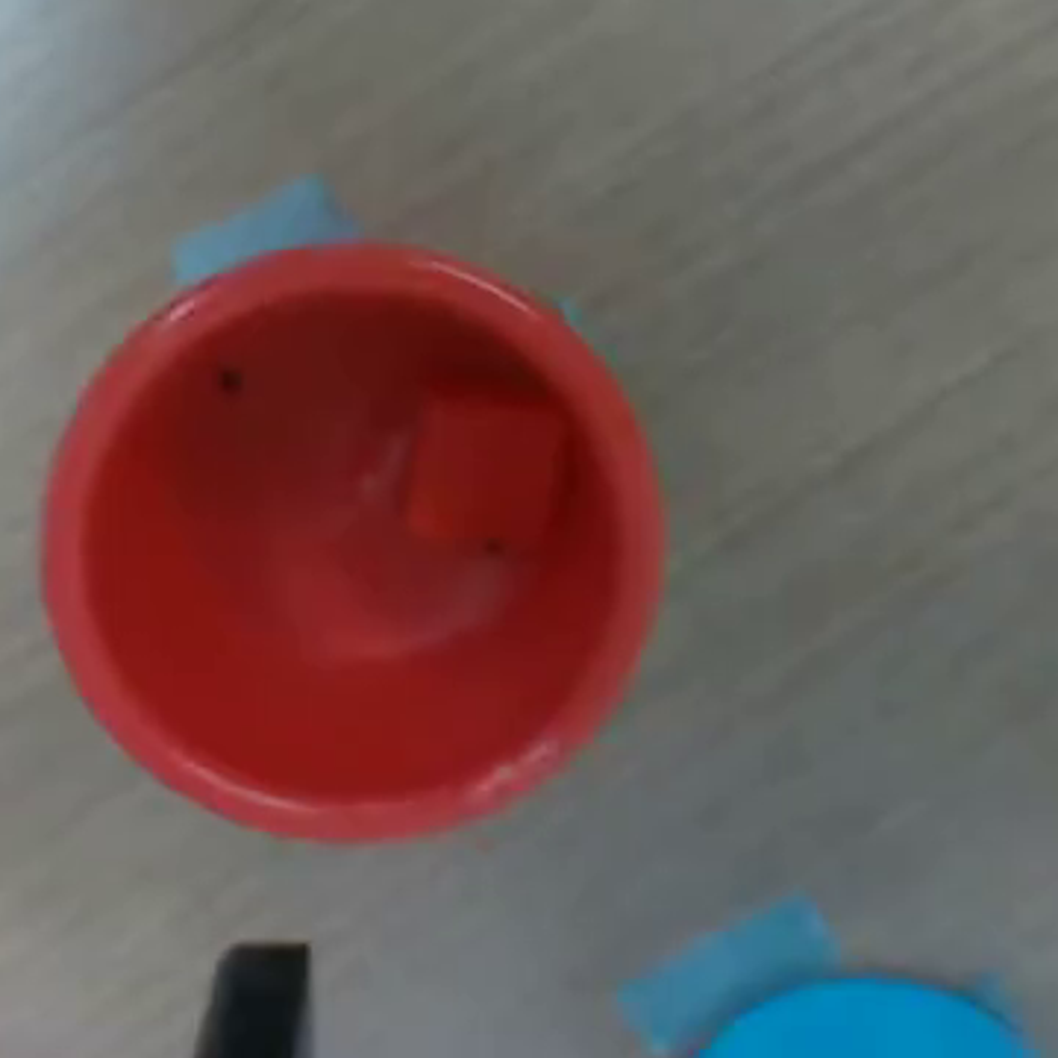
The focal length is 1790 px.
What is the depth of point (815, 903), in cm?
37.0
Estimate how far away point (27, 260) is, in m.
0.339
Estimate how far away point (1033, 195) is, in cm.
34.4
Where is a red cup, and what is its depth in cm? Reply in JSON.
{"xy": [354, 539], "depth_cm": 34.5}
